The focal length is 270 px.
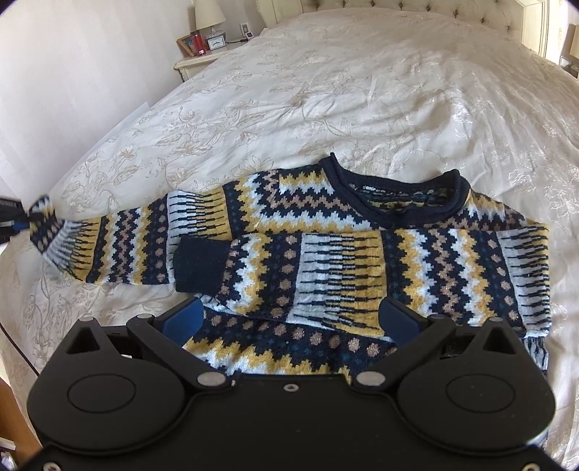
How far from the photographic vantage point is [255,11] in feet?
4.230

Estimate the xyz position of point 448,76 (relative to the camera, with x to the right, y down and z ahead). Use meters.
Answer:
(0.429, -0.446, 0.553)

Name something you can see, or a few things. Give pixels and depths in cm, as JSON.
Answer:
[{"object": "white floral bedspread", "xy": [325, 90], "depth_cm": 53.2}, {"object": "sweater", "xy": [325, 232], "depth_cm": 30.2}]

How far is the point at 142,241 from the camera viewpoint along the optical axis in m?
0.330

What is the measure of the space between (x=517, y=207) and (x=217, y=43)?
1.819 meters

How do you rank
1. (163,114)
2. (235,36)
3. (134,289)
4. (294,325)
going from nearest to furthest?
(294,325)
(134,289)
(163,114)
(235,36)

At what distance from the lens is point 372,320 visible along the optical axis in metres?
0.223

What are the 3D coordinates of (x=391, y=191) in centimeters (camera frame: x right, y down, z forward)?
(12.5, -5.9, 32.3)

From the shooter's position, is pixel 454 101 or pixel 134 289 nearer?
pixel 134 289

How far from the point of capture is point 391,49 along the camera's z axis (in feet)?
2.305

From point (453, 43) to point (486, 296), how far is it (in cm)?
108.4

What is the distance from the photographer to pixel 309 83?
566mm

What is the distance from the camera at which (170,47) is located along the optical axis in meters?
1.325

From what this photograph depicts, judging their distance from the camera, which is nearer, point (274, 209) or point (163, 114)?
point (274, 209)

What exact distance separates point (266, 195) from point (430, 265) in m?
0.216

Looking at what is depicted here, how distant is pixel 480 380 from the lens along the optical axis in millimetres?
47

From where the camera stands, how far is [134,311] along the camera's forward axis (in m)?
0.273

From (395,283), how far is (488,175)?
9.37 inches
